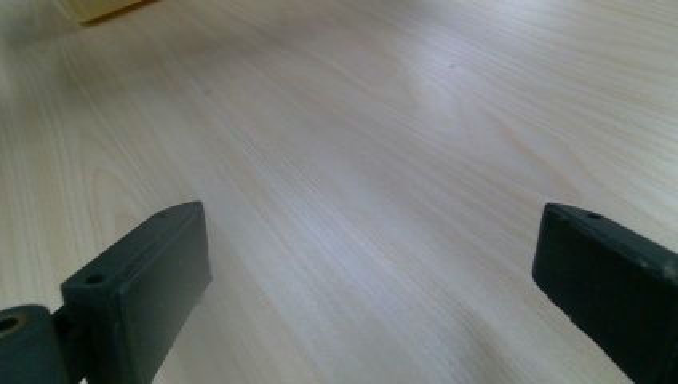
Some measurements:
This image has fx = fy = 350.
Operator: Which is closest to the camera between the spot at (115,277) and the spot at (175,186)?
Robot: spot at (115,277)
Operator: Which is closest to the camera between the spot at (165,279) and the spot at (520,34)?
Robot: spot at (165,279)
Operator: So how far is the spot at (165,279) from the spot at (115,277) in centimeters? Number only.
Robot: 1.3
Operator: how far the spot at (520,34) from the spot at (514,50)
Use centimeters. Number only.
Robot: 2.1
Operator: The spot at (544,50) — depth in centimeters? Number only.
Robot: 22.0
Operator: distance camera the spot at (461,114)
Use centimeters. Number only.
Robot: 19.5
